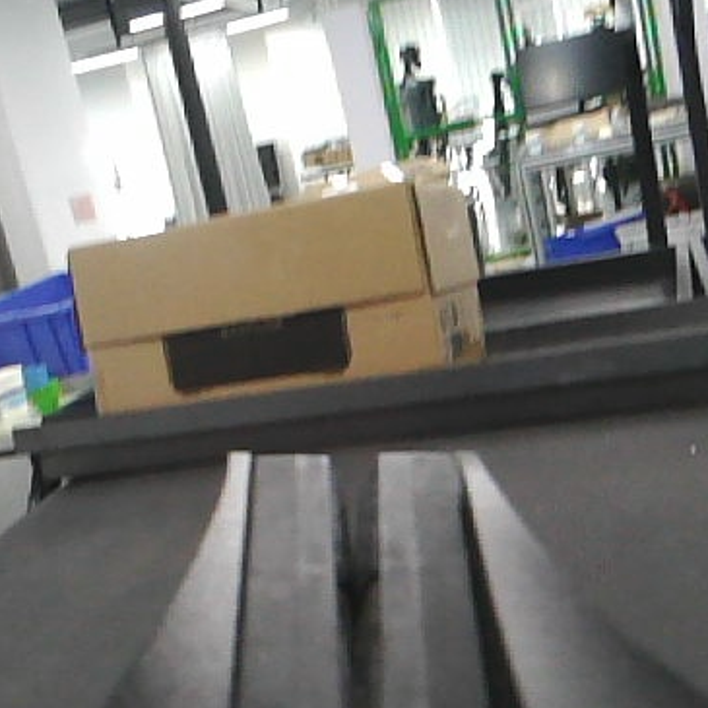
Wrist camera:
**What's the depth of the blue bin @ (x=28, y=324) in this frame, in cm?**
About 189.0 cm.

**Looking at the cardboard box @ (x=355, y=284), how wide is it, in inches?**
About 8.4 in.

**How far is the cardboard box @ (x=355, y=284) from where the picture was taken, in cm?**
About 112.3 cm.

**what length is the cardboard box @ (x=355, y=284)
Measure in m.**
About 0.505 m.

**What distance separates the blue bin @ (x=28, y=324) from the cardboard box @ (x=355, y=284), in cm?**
About 100.4 cm.

